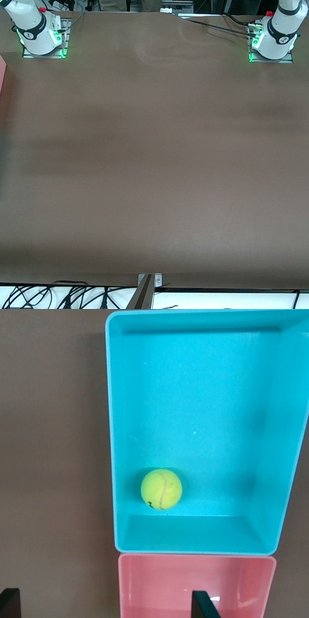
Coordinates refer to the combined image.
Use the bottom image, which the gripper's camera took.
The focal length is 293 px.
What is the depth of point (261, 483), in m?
0.465
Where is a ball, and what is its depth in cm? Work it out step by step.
Pixel: (161, 488)
Edges: (140, 489), (182, 489)
Span in the image = 182 - 140 = 42 px
Actual span ~ 6.5 cm
Depth = focal length * actual span / span in the image = 293 * 6.5 / 42 = 45.3 cm
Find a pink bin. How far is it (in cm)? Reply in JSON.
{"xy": [157, 599], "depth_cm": 61.1}
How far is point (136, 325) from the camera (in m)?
0.369
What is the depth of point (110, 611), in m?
0.634
